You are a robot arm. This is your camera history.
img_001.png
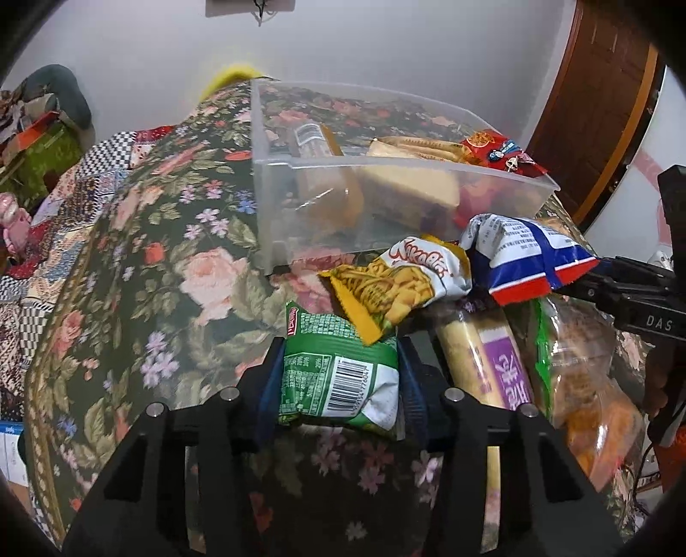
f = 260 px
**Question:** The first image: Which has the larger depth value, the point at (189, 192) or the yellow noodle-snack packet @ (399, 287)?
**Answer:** The point at (189, 192)

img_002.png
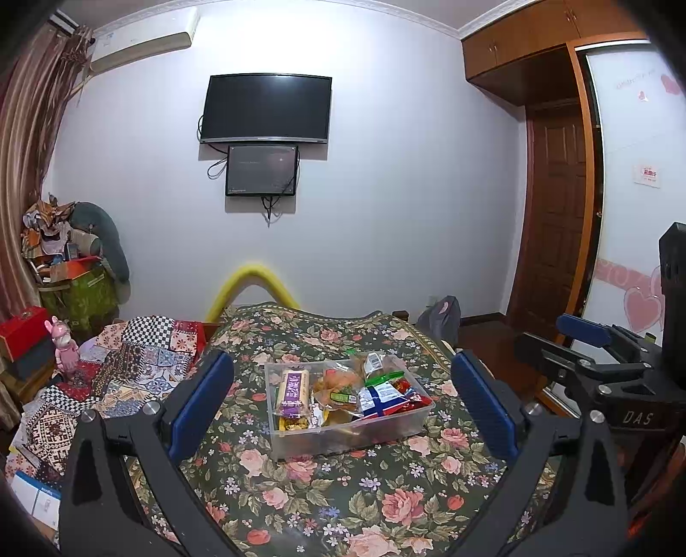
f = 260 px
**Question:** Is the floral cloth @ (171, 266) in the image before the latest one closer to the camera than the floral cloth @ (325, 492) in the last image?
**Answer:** Yes

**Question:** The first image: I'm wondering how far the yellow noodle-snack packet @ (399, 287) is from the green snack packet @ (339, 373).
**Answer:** 44 millimeters

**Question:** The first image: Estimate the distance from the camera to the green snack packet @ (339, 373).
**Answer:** 94 millimeters

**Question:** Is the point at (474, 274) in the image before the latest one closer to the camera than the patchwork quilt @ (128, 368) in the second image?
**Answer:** Yes

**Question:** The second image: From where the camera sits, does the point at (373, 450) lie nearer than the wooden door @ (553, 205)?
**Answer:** Yes

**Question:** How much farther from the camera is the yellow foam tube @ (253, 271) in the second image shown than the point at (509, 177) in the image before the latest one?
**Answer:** 1358 millimeters

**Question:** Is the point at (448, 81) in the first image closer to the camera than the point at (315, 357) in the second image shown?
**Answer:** No

